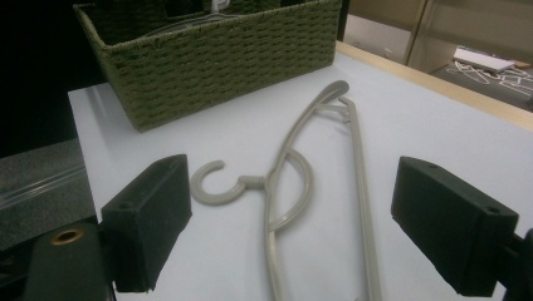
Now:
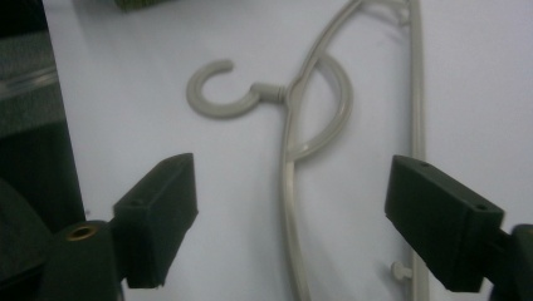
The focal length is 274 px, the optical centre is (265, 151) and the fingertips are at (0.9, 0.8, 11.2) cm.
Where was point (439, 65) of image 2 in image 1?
[375, 149]
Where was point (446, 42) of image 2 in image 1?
[379, 131]
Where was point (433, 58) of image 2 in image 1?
[370, 144]
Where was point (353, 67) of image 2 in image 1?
[313, 156]
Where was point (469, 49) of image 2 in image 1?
[395, 135]
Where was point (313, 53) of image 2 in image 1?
[283, 148]
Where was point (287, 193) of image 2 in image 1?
[271, 255]
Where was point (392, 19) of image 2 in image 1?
[339, 118]
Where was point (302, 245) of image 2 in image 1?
[285, 293]
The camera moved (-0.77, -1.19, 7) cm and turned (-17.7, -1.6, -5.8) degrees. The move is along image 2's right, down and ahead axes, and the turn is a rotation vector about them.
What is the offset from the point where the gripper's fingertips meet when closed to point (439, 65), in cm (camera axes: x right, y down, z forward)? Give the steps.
Same point in image 1: (375, 149)
Lens distortion: small
Corrected for the turn = (375, 149) rotated by (17.7, 1.6, 5.8) degrees = (393, 74)
Shift in x = 393 − 439 = -46 px
Pixels from centre = 393 − 265 = 128 px
Depth = (focal length × move right − pixels from centre × move ahead) / shift = (274 × (-0.77) − 128 × 7) / (-46) = (-210.98 − 896) / (-46) = -1106.98 / (-46) = 24.1 cm
Right of the camera ≈ 15.5 cm
Down from the camera ≈ -7.6 cm
Offset = (right, down, depth) − fingertips = (15.5, -7.6, 24.1) − (0.9, 0.8, 11.2) = (14.6, -8.4, 12.9) cm
Would the fingertips close on that exact spot? no
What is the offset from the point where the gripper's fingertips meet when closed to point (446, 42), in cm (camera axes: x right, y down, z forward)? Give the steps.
Same point in image 1: (379, 131)
Lens distortion: small
Corrected for the turn = (379, 131) rotated by (17.7, 1.6, 5.8) degrees = (402, 54)
Shift in x = 402 − 446 = -44 px
Pixels from centre = 402 − 265 = 137 px
Depth = (focal length × move right − pixels from centre × move ahead) / shift = (274 × (-0.77) − 137 × 7) / (-44) = (-210.98 − 959) / (-44) = -1169.98 / (-44) = 26.6 cm
Right of the camera ≈ 17.8 cm
Down from the camera ≈ -10.8 cm
Offset = (right, down, depth) − fingertips = (17.8, -10.8, 26.6) − (0.9, 0.8, 11.2) = (16.9, -11.6, 15.4) cm
Would the fingertips close on that exact spot? no
